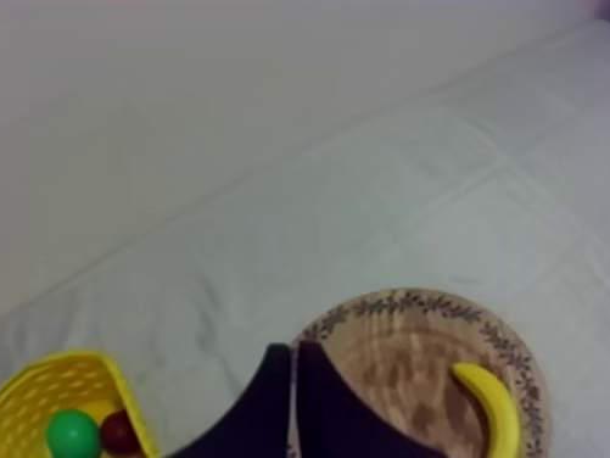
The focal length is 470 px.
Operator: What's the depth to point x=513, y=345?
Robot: 19.6 in.
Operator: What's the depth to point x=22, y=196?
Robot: 20.1 in.
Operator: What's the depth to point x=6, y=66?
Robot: 16.3 in.
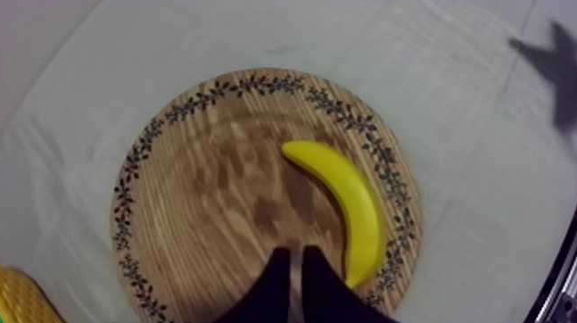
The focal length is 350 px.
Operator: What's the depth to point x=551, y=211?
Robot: 11.3 in.
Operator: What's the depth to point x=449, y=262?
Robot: 11.7 in.
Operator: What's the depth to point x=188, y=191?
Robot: 14.3 in.
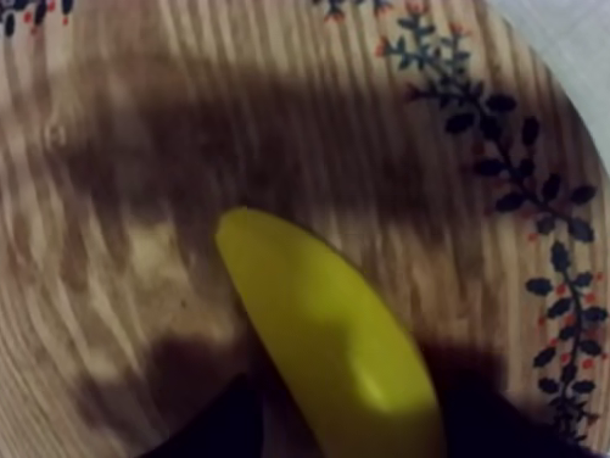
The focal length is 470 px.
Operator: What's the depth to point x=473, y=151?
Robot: 4.9 in.
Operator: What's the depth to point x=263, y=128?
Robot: 5.3 in.
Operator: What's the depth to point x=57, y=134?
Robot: 5.6 in.
